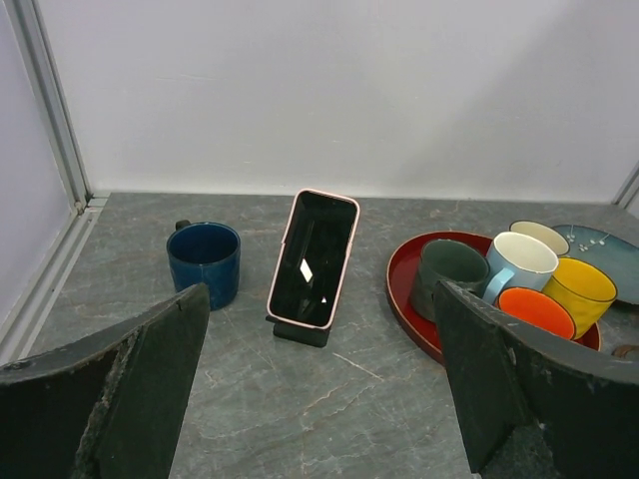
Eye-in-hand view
1. Starting at the phone and applying the offset to the orange cup at column 529, row 304 twice, on which side of the orange cup at column 529, row 304 do you land, right or left?
right
2. Does a tool sliding straight from the phone to the orange cup at column 529, row 304 move toward the image's left edge?
no
3. In a top-to-bottom list of what's in the photo, would the phone be placed ahead of the orange cup at column 529, row 304?
yes
4. Suppose the image is mirrored across its horizontal midline. Is the dark grey cup at column 449, row 259 then left or right of centre?
right
